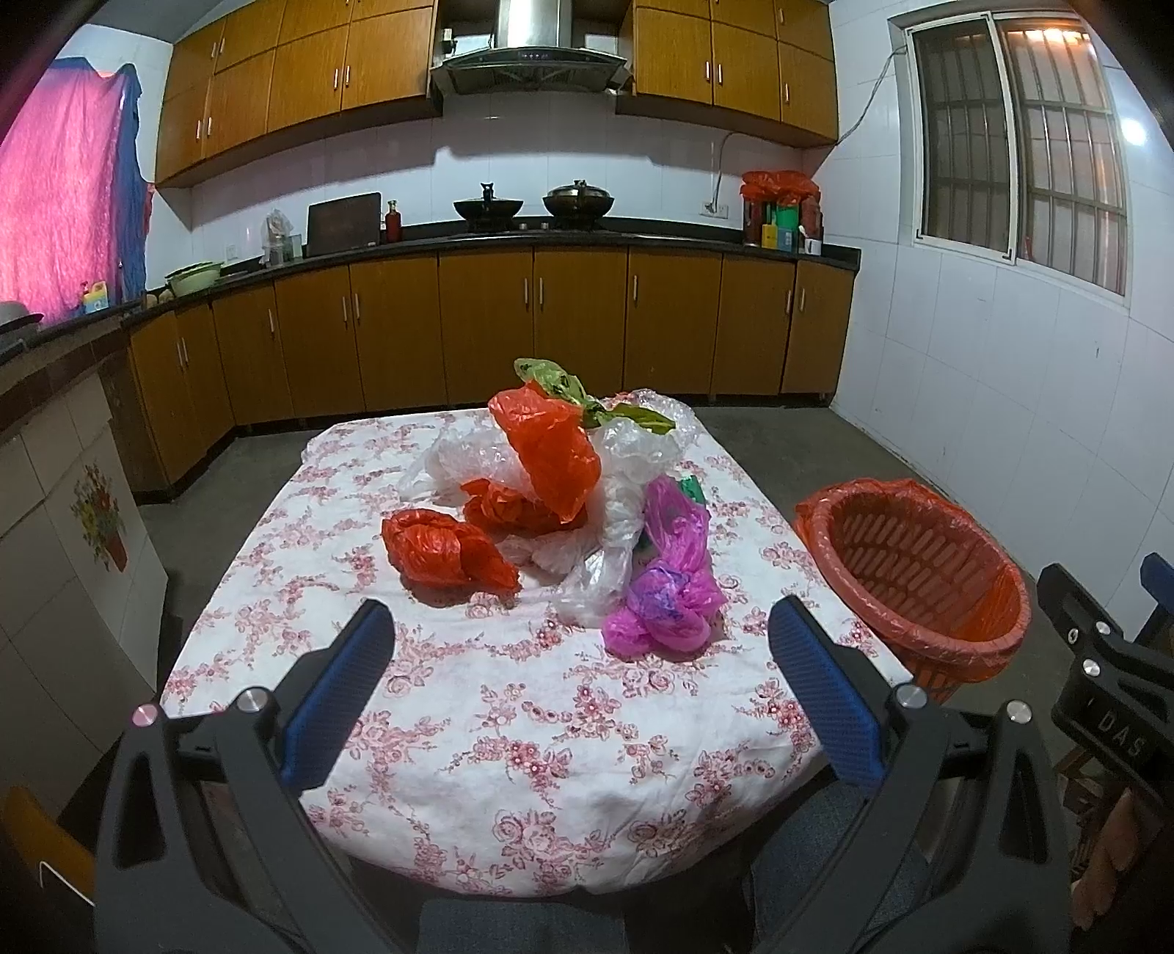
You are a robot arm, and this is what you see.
Prompt: Test: the red bag @ (544,428) width greater than 3 cm? Write 1 for yes and 0 for no.
Response: 1

Prompt: Need depth of the magenta bag @ (670,604) from the camera.
Response: The magenta bag @ (670,604) sits about 27.1 cm away.

Prompt: How far away from the viewer does the red bag @ (544,428) sit?
Response: 31.0 cm.

Prompt: How distant is the red bag @ (544,428) from the floral cloth @ (519,759)?
Response: It comes to 21.4 cm.

